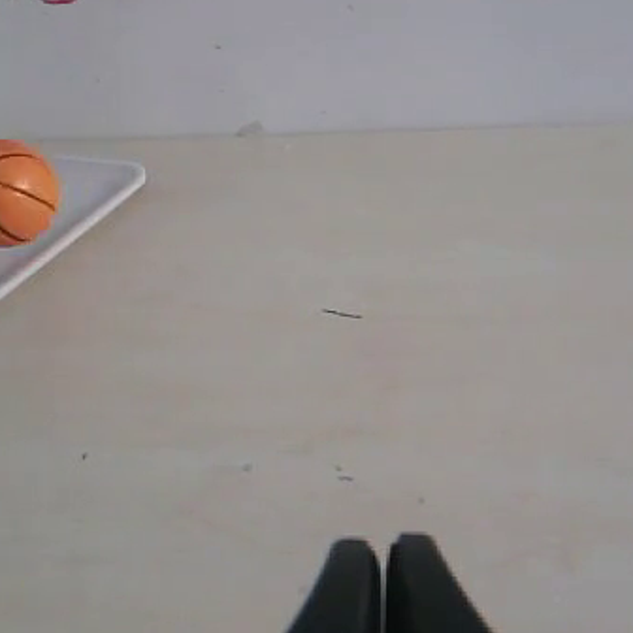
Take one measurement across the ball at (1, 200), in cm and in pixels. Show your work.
Actual size ≈ 5.8 cm
Edge pixels: (1, 140), (1, 245)
Size in pixels = 245 - 140 = 105 px
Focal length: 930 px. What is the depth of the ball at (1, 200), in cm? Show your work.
Depth = focal length · actual size / size in pixels = 930 · 5.8 / 105 = 51.4 cm
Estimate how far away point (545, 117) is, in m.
0.661
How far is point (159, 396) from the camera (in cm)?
43.1
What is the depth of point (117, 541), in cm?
35.7
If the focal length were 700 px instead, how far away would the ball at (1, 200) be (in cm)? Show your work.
Depth = focal length · actual size / size in pixels = 700 · 5.8 / 105 = 38.7 cm
